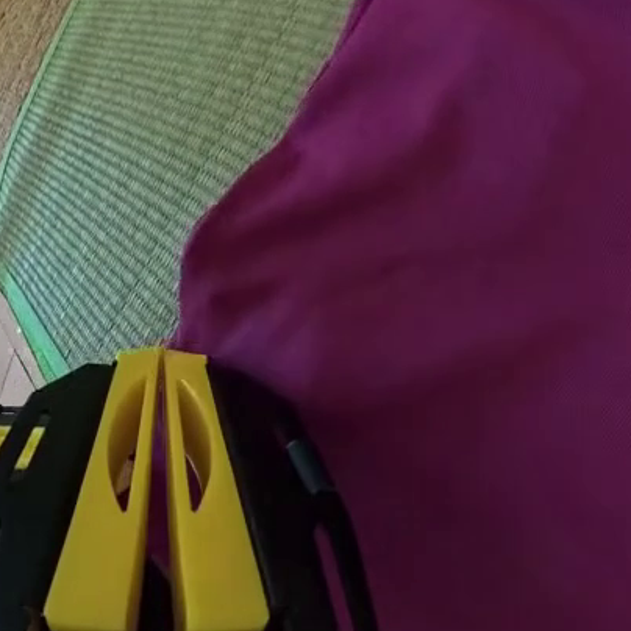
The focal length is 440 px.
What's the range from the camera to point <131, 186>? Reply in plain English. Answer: Seen from the camera, point <131, 186> lies at a depth of 9.0 inches.
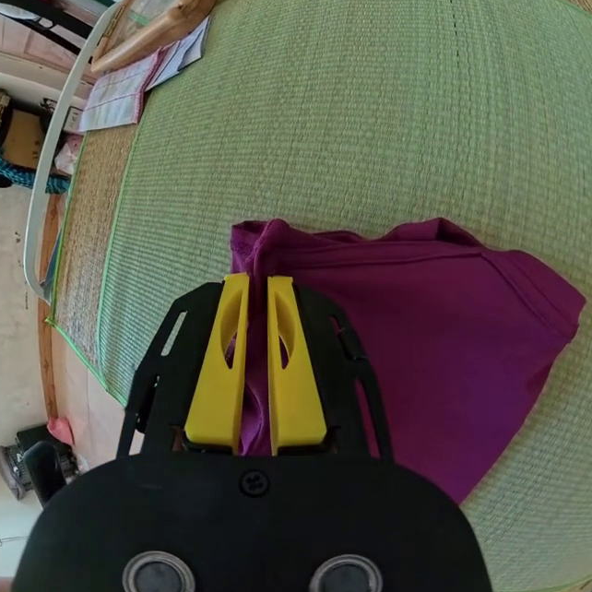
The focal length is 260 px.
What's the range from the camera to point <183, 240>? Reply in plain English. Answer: Seen from the camera, point <183, 240> lies at a depth of 11.0 inches.
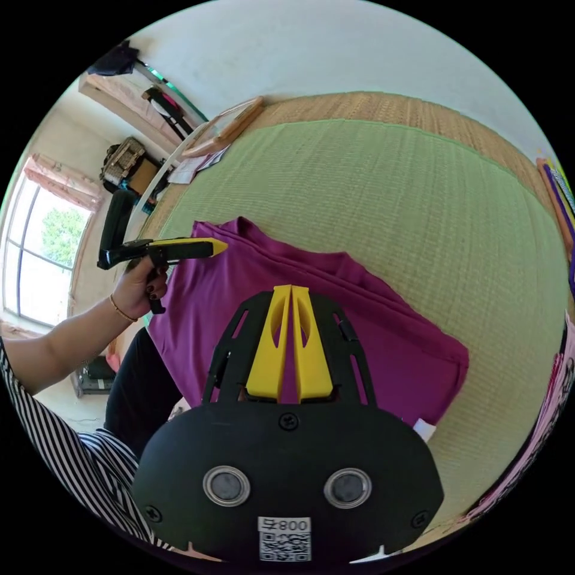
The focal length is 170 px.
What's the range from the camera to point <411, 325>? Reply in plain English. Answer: Seen from the camera, point <411, 325> lies at a depth of 5.9 inches.
